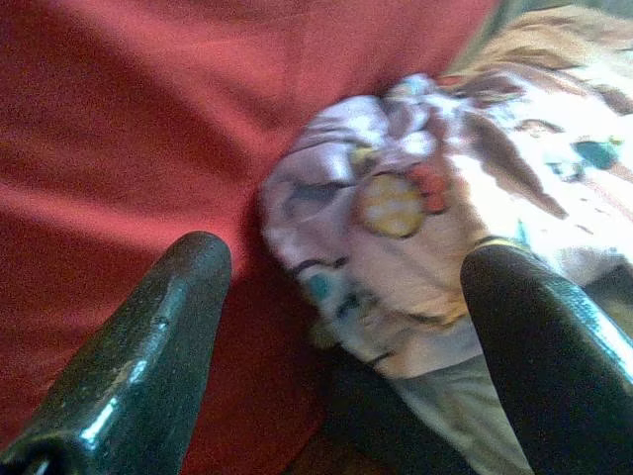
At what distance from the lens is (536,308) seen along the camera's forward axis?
73 mm

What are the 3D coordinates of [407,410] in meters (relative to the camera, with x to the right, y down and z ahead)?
(0.116, 0.216, 0.493)

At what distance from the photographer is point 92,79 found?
16.8cm

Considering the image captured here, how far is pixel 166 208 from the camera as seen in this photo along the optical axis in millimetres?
263

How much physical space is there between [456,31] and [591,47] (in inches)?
24.74

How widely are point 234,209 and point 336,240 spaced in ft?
0.344

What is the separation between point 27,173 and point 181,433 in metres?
0.157

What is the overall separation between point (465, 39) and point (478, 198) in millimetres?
506

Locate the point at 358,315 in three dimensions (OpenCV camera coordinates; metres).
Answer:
(0.047, 0.085, 0.433)

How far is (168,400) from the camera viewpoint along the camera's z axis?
6.4 cm

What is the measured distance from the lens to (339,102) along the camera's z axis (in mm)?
485

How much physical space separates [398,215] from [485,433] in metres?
0.260

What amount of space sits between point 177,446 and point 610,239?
1.350 feet

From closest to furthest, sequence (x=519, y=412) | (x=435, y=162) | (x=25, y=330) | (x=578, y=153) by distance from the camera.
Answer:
(x=519, y=412), (x=25, y=330), (x=435, y=162), (x=578, y=153)

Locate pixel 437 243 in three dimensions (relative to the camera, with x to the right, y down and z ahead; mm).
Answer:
(110, 6, 356)

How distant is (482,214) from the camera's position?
327 millimetres

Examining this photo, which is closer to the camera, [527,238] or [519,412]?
[519,412]

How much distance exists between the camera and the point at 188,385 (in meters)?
0.073

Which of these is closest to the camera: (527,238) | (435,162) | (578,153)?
(527,238)

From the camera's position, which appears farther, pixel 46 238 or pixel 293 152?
pixel 293 152

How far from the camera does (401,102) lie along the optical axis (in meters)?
0.503

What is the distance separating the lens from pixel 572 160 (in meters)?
0.451

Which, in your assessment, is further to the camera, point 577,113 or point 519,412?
point 577,113
